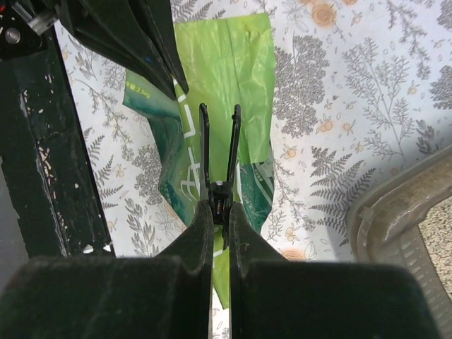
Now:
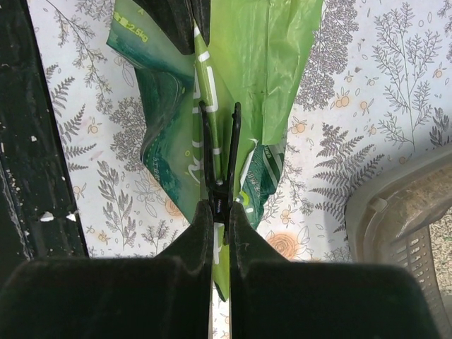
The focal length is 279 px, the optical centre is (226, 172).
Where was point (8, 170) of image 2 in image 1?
[58, 213]
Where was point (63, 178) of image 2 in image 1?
[99, 215]
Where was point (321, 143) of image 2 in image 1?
[313, 164]
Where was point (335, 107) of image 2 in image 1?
[321, 132]
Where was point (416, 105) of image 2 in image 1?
[397, 120]
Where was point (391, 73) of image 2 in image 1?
[367, 96]
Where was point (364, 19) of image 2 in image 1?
[332, 56]
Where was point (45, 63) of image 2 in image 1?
[83, 127]
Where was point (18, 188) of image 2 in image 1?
[66, 227]
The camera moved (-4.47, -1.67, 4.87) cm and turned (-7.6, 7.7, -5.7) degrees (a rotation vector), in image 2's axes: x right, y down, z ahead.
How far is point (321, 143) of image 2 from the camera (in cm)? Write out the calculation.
In image 1: (313, 164)
Lens distortion: small
Corrected for the turn = (313, 164) rotated by (7.6, -7.7, 5.7) degrees = (276, 134)
Shift in x = 276 - 321 = -45 px
Pixels from centre = 276 - 226 = 50 px
Depth = (focal length × move right - pixels from centre × move ahead) / shift = (279 × (-4.47) - 50 × 4.87) / (-45) = (-1247.13 - 243.5) / (-45) = -1490.63 / (-45) = 33.1 cm
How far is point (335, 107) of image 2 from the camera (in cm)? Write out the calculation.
In image 1: (321, 132)
Lens distortion: small
Corrected for the turn = (321, 132) rotated by (7.6, -7.7, 5.7) degrees = (288, 103)
Shift in x = 288 - 335 = -47 px
Pixels from centre = 288 - 226 = 62 px
Depth = (focal length × move right - pixels from centre × move ahead) / shift = (279 × (-4.47) - 62 × 4.87) / (-47) = (-1247.13 - 301.94) / (-47) = -1549.07 / (-47) = 33.0 cm
